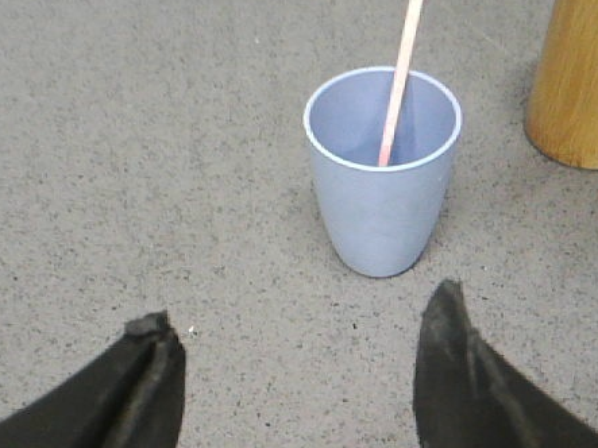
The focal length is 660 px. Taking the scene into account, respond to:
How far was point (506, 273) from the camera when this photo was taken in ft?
1.28

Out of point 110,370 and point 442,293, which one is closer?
point 110,370

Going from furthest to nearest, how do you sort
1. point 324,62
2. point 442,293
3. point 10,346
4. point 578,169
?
point 324,62
point 578,169
point 10,346
point 442,293

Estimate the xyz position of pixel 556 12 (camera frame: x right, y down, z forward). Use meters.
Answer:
(0.152, -0.125, 0.388)

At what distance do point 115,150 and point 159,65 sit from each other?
10.3 cm

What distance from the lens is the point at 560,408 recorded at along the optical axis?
0.282 feet

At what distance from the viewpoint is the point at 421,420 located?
0.385 feet

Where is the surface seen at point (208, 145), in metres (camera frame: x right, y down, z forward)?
(-0.066, -0.058, 0.484)

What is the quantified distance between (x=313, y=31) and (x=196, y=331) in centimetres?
30.1

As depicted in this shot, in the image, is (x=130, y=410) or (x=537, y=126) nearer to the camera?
(x=130, y=410)

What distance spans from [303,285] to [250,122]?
15.6 centimetres

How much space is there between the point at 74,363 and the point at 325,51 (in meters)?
0.32

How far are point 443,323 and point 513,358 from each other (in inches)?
10.49

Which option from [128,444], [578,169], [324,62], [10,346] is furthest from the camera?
[324,62]

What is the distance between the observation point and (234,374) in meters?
0.36

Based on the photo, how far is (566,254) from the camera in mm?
396

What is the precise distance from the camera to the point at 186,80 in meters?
0.54

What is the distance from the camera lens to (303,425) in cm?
34.1

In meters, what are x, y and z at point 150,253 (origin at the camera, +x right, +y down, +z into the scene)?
(-0.094, 0.018, 0.422)

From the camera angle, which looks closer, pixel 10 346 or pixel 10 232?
pixel 10 346

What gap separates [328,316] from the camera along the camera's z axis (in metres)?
0.38

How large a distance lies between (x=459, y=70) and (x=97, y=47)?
1.005ft

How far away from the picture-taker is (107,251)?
1.397 feet
